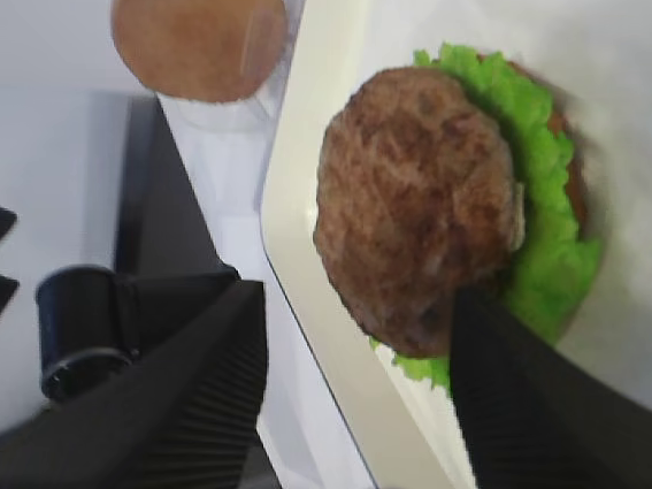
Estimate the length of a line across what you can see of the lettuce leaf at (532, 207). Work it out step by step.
Physical span ≈ 8.0 cm
Edge pixels: (473, 48), (572, 315)
Apparent span = sqrt((572 - 473)^2 + (315 - 48)^2) = 285 px
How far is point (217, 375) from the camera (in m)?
0.086
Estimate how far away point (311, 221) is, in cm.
32.3
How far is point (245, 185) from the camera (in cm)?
43.0
